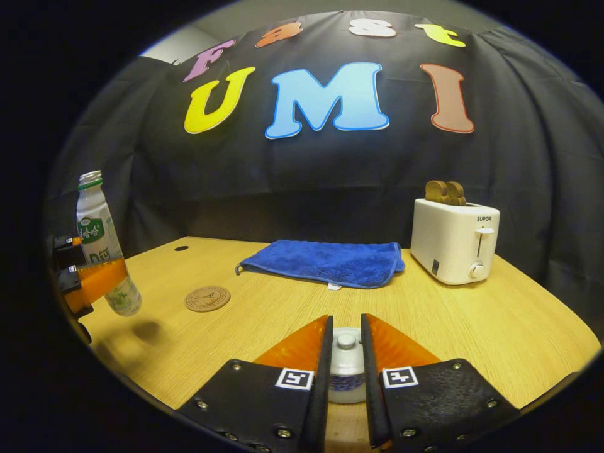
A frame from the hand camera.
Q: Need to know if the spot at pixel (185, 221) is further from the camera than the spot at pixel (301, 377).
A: Yes.
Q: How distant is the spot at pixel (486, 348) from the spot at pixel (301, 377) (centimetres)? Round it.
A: 24 cm.
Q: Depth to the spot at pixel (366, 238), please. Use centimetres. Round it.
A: 58 cm.
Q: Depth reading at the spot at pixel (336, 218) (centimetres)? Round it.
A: 59 cm.
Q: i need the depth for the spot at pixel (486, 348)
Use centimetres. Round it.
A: 12 cm.
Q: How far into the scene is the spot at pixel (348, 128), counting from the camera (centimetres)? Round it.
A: 50 cm.
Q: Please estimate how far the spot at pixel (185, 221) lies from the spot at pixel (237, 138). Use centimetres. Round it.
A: 43 cm.
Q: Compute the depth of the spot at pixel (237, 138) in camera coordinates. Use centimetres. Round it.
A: 60 cm.
